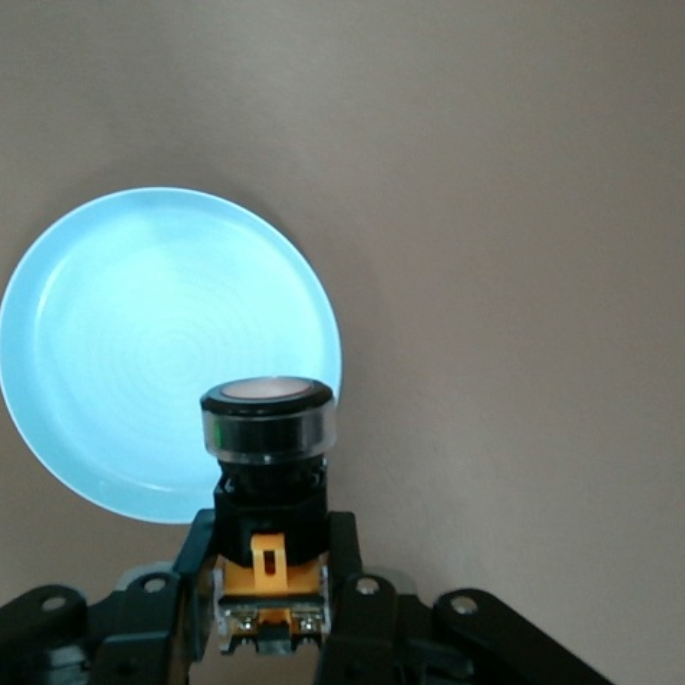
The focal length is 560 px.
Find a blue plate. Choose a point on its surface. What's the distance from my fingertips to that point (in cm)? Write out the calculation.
Where the fingertips would meet: at (274, 562), depth: about 16.4 cm
Blue plate: at (156, 295), depth: about 30.7 cm
Ahead = object depth - fingertip depth = 30.7 - 16.4 = 14.3 cm
Right of the fingertips: about -7.4 cm
Down from the fingertips: about -9.3 cm
Straight-line distance = sqrt(ahead^2 + right^2 + down^2) = sqrt(14.3^2 + (-7.4)^2 + (-9.3)^2) = 18.6 cm
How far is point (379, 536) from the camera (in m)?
0.344
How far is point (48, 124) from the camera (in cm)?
29.1
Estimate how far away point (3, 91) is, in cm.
28.7
